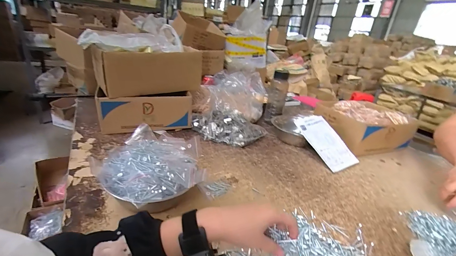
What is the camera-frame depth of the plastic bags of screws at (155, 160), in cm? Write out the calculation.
Edge pixels: (93, 171), (204, 171)
Physical size parallel to the image plane ~ 24.5 cm
Size in the image = 204 - 93 = 111 px
Focal length ~ 230 px
Distance from the camera = focal length * physical size / size in the image = 230 * 24.5 / 111 = 50.8 cm
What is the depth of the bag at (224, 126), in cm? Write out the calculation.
Edge pixels: (192, 118), (266, 133)
Physical size parallel to the image plane ~ 28.5 cm
Size in the image = sqrt((266 - 192)**2 + (133 - 118)**2) = 76 px
Distance from the camera = focal length * physical size / size in the image = 230 * 28.5 / 76 = 86.2 cm
